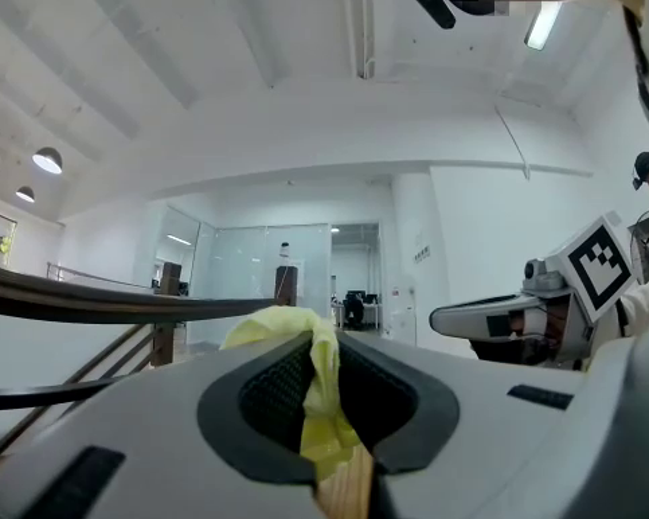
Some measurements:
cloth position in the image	column 320, row 393
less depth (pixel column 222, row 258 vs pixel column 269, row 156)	pixel column 269, row 156
